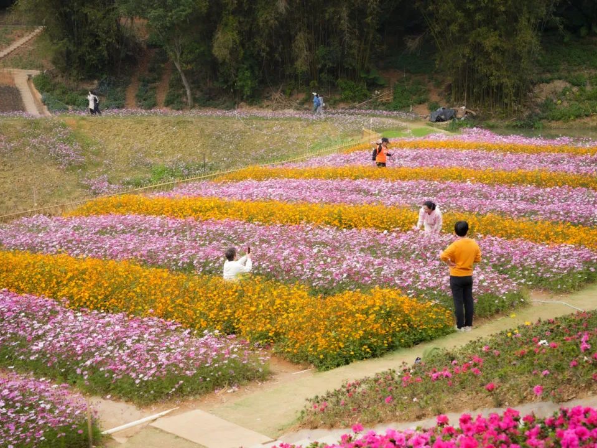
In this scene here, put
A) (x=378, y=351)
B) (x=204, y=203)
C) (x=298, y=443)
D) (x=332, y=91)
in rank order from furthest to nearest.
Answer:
(x=332, y=91) → (x=204, y=203) → (x=378, y=351) → (x=298, y=443)

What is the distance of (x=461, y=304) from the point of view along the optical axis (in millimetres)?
10099

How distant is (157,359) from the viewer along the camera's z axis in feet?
30.7

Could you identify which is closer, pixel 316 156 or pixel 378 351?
pixel 378 351

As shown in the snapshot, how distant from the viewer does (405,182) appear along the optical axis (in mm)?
20580

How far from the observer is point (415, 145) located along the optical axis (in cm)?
2734

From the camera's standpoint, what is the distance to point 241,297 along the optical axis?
11.7 metres

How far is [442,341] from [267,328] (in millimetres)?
2641

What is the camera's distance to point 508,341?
8.04 meters

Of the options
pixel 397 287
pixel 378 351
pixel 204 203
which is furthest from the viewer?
pixel 204 203

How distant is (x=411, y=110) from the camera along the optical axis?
43.2m

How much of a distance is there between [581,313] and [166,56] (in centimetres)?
4632

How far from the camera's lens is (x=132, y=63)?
50.9 m

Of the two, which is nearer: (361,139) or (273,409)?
(273,409)

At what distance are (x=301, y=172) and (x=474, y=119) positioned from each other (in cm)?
1781

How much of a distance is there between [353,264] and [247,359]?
384cm

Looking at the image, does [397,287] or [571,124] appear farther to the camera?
[571,124]

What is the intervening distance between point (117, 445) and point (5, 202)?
68.8 ft

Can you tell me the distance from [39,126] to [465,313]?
27433 mm

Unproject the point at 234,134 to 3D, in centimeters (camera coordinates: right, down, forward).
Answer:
(-315, -436, 3383)

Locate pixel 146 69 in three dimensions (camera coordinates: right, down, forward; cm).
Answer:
(-1114, -1132, 5071)

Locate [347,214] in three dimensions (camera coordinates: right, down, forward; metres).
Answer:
(1.22, -0.22, 17.23)

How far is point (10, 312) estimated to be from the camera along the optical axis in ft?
38.1
